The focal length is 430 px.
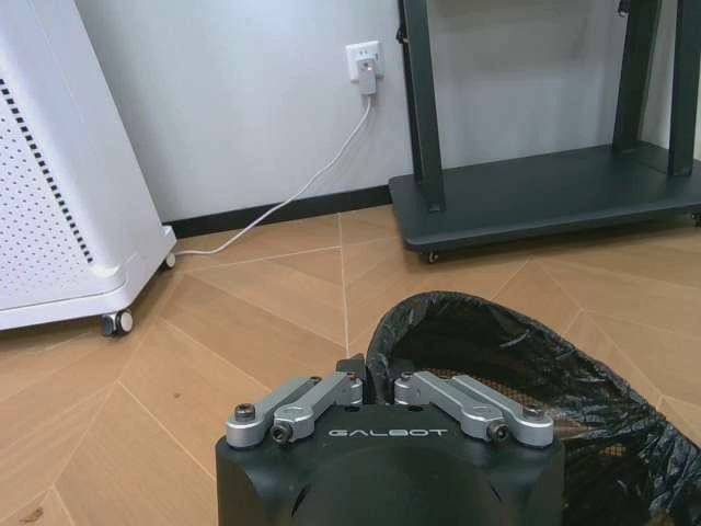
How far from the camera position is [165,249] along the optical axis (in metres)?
1.05

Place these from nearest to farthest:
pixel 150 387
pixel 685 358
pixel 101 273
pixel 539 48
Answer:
pixel 685 358 → pixel 150 387 → pixel 101 273 → pixel 539 48

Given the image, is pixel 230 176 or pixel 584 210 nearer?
pixel 584 210

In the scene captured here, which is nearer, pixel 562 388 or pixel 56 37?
pixel 562 388

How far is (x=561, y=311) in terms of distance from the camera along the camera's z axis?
72.0cm

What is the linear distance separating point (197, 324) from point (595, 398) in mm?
750

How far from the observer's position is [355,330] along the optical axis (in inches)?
30.11

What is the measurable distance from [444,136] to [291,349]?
0.76 metres

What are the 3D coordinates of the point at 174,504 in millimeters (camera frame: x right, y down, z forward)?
(-215, 283, 516)

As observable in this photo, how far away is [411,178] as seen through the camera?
1.18 m

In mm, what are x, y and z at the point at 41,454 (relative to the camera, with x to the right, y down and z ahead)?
(-451, 266, 619)

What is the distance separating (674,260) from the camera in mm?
793

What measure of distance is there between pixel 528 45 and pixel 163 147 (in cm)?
99.6

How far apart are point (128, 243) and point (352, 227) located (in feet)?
1.78

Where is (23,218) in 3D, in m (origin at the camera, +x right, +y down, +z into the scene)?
(-0.570, -0.089, 0.739)

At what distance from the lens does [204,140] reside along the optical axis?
3.832 feet

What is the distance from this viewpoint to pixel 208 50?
1.06m

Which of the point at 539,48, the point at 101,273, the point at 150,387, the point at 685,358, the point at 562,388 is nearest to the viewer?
the point at 562,388

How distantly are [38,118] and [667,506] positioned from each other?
2.916 feet

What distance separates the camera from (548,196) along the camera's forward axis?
3.050 ft

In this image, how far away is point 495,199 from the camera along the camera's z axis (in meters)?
0.96

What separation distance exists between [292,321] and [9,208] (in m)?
0.52

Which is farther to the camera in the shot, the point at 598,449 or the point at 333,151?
the point at 333,151
